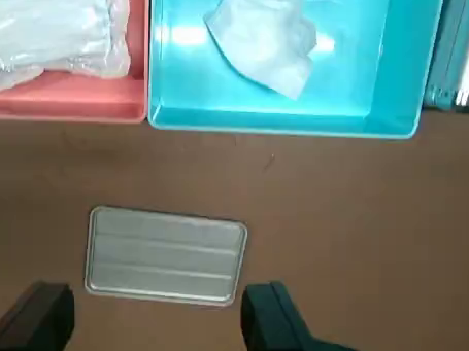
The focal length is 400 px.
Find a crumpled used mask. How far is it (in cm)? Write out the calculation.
Pixel: (264, 29)
Endpoints: (216, 6), (312, 50)
Size in pixels = √((312 - 216)² + (50 - 6)²) = 106 px
Real size ≈ 13.4 cm
Depth = focal length × real size / size in pixels = 400 × 13.4 / 106 = 50.6 cm
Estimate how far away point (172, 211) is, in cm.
59.8
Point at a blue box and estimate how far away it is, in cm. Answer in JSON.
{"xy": [425, 40], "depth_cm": 45.4}
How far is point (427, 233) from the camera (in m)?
0.619
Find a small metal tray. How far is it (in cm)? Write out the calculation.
Pixel: (166, 255)
Endpoints: (87, 248), (241, 265)
Size in pixels = √((241 - 87)² + (265 - 248)²) = 155 px
Real size ≈ 24.1 cm
Depth = focal length × real size / size in pixels = 400 × 24.1 / 155 = 62.2 cm
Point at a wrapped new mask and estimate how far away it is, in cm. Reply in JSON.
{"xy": [36, 31], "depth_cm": 48.6}
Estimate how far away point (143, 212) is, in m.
0.596
